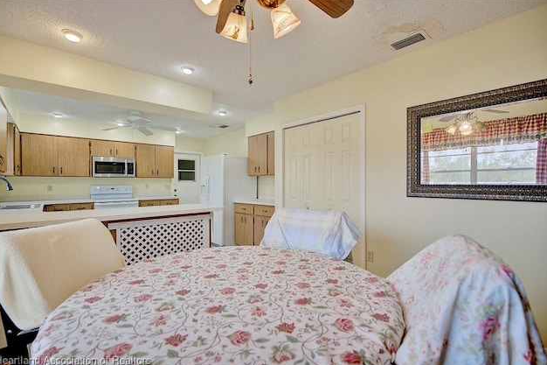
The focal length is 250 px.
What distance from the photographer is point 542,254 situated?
1.72 metres

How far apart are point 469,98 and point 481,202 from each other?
840mm

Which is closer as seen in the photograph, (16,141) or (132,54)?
(132,54)

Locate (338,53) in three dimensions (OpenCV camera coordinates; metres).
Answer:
(0.61, -1.20, 2.32)

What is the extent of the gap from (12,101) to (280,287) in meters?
4.57

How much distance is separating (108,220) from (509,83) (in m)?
3.32

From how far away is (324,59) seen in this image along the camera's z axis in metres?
2.42

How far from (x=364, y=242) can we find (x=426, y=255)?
1804mm

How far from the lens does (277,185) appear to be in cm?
362

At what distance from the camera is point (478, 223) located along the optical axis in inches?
77.6

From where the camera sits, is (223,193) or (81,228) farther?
(223,193)

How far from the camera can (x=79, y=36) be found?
198cm

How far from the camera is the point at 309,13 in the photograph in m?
1.76

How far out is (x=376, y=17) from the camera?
5.90ft

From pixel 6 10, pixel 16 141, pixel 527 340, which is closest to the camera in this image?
pixel 527 340

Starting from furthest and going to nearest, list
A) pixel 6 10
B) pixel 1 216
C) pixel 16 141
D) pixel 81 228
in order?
pixel 16 141 > pixel 1 216 > pixel 6 10 > pixel 81 228

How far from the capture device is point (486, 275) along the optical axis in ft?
1.83

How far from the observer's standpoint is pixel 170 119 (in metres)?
4.61

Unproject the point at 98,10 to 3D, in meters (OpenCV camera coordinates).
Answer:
(-1.21, -1.18, 1.70)

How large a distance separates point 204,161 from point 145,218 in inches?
109

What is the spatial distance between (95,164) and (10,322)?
4591 millimetres

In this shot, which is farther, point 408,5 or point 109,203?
point 109,203

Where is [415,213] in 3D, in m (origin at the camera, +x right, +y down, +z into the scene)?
(1.32, 0.29, 2.30)
